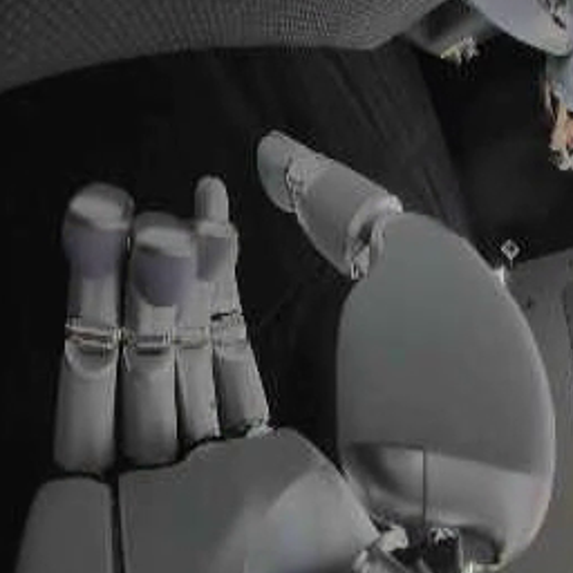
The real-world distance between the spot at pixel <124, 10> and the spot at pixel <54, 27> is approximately 5.5 centimetres.
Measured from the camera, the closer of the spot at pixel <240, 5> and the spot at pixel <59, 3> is the spot at pixel <59, 3>.
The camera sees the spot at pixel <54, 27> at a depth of 13.6 centimetres.
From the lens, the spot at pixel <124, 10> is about 16.8 centimetres away.
